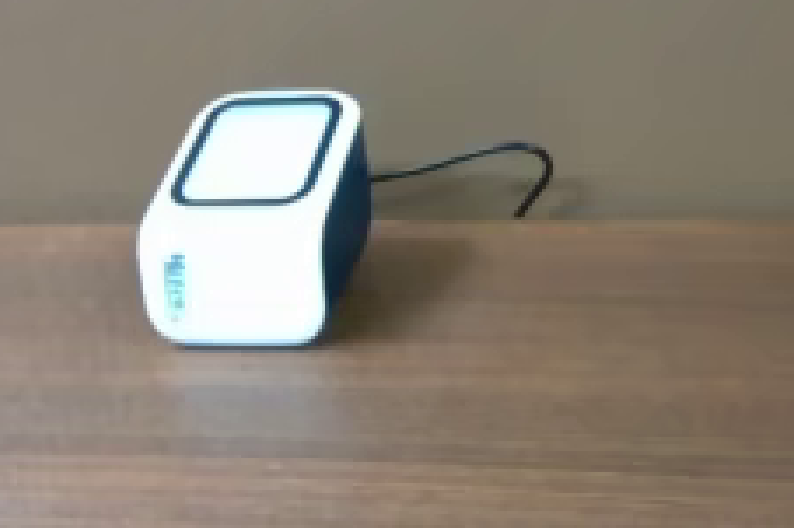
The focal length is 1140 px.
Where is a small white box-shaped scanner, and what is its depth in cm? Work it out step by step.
Position in the image: (253, 225)
Edge pixels: (145, 218), (369, 218)
Size in the image = 369 - 145 = 224 px
Real size ≈ 10.3 cm
Depth = focal length · real size / size in the image = 1140 · 10.3 / 224 = 52.4 cm
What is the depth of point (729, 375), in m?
0.478
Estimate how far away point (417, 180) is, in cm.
65.7
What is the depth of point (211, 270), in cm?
51.3
